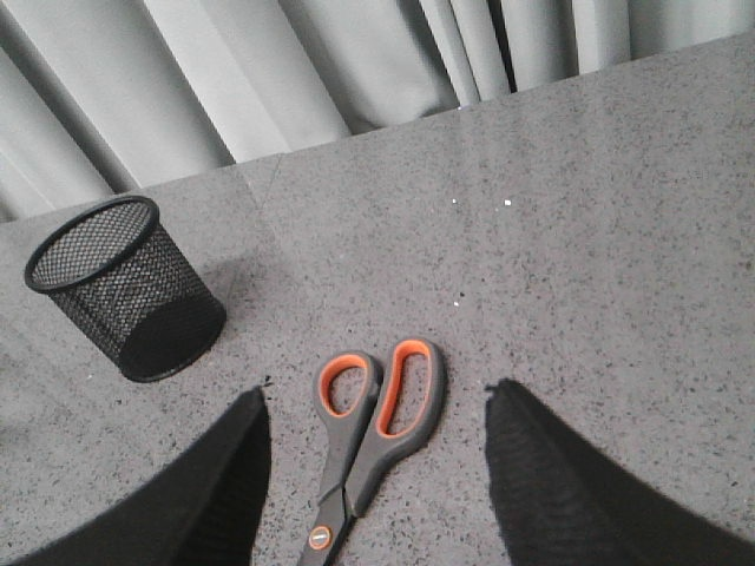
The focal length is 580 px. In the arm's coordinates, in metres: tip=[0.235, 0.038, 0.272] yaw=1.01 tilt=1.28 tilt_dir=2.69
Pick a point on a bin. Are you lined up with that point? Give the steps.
Bin: pixel (125, 289)
Where the gripper would land if lowered straight down: below the image
Error right in the image ≈ -0.187 m
Error up in the image ≈ 0.196 m
Image right, in the arm's axes = (cos(yaw), sin(yaw)) = (cos(1.01), sin(1.01)) = (0.532, 0.847)
Image up, in the arm's axes = (-sin(yaw), cos(yaw)) = (-0.847, 0.532)
Move = error right * image right + error up * image up = -0.187 * (0.532, 0.847) + 0.196 * (-0.847, 0.532) = (-0.265, -0.054) m
Target = tip + move = (0.235, 0.038) + (-0.265, -0.054) = (-0.030, -0.016) m
Distance to move = sqrt((-0.265)^2 + (-0.054)^2) = 0.270 m
Lined up (within 0.02 m)? 0.270 >= 0.02, so no
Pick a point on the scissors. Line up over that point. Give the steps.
Scissors: pixel (371, 435)
Where the gripper would land if lowered straight down: below the image
Error right in the image ≈ -0.058 m
Error up in the image ≈ 0.106 m
Image right, in the arm's axes = (cos(yaw), sin(yaw)) = (cos(1.01), sin(1.01)) = (0.532, 0.847)
Image up, in the arm's axes = (-sin(yaw), cos(yaw)) = (-0.847, 0.532)
Move = error right * image right + error up * image up = -0.058 * (0.532, 0.847) + 0.106 * (-0.847, 0.532) = (-0.121, 0.007) m
Target = tip + move = (0.235, 0.038) + (-0.121, 0.007) = (0.114, 0.045) m
Distance to move = sqrt((-0.121)^2 + 0.007^2) = 0.121 m
Lined up already (within 0.02 m)? 0.121 >= 0.02, so no
